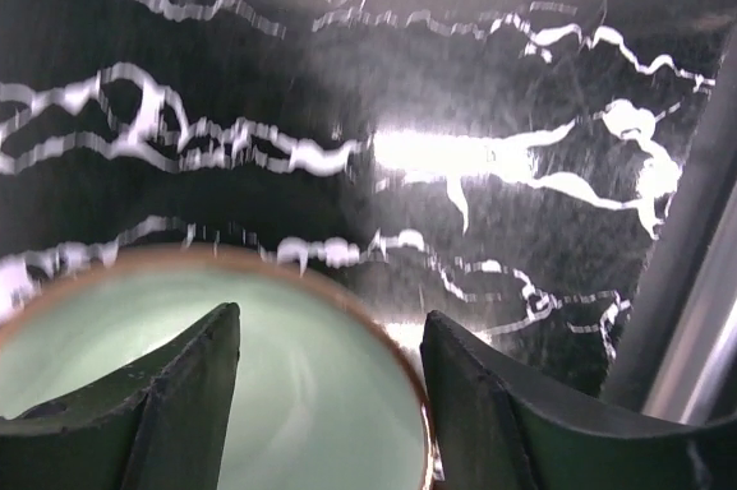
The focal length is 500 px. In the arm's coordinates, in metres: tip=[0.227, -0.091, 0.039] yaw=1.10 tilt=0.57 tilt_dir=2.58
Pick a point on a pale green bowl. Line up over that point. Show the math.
Pale green bowl: at (326, 466)
Spot straight below the gripper: (322, 284)
Gap right in the picture ≈ 0.000 m
Gap up in the picture ≈ -0.063 m
Picture right, in the arm's axes = (cos(yaw), sin(yaw)) = (cos(1.10), sin(1.10)) = (0.454, 0.891)
Picture up, in the arm's axes = (-sin(yaw), cos(yaw)) = (-0.891, 0.454)
Move = gap right * picture right + gap up * picture up = 0.000 * (0.454, 0.891) + (-0.063) * (-0.891, 0.454) = (0.056, -0.029) m
New position = tip + move = (0.227, -0.091) + (0.056, -0.029) = (0.283, -0.120) m
Length of the move = sqrt(0.056^2 + (-0.029)^2) = 0.063 m
Lined up already (within 0.02 m)? 0.063 >= 0.02, so no
